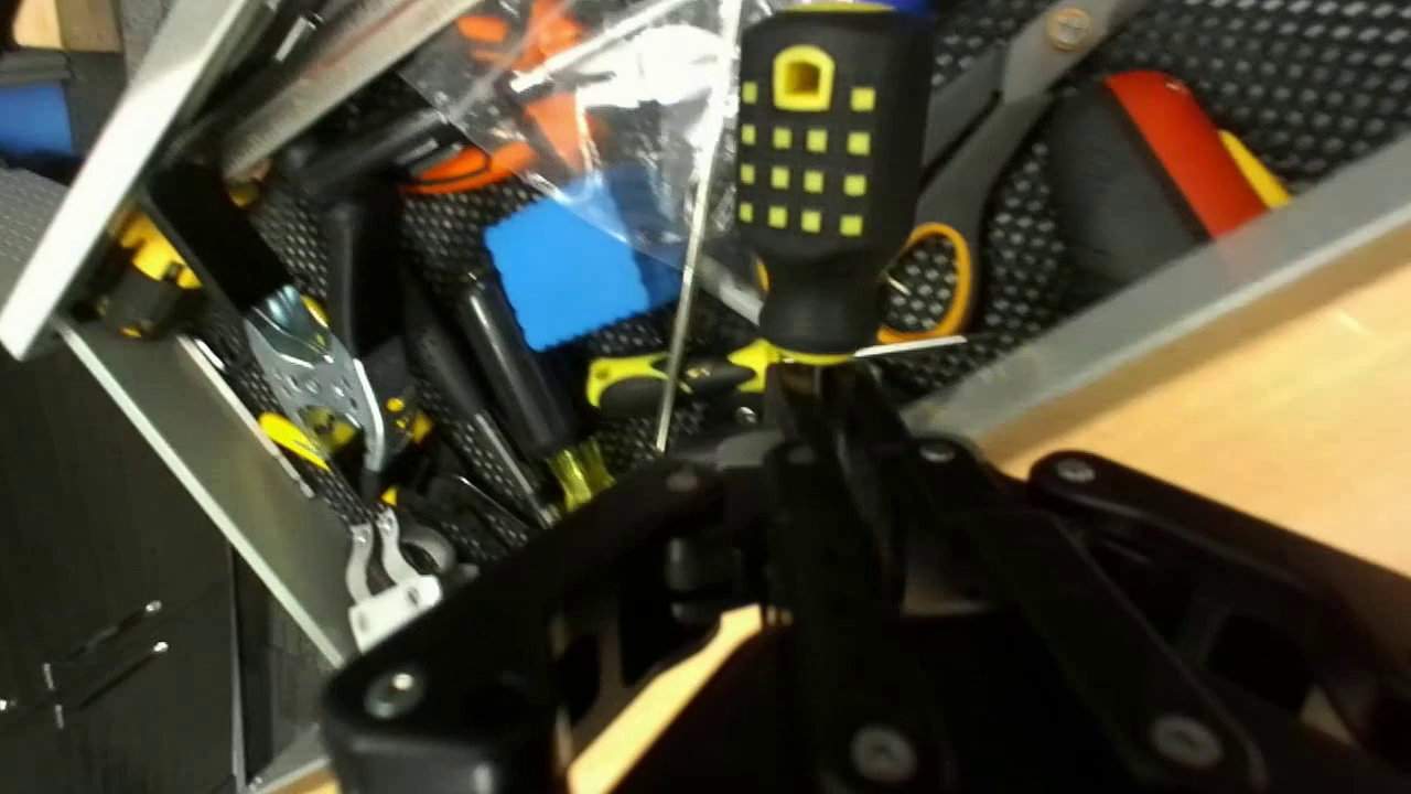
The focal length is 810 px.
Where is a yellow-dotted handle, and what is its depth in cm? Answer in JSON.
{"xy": [833, 175], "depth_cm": 13.4}
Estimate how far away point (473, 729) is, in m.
0.08
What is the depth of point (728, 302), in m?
0.29
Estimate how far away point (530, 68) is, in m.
0.29
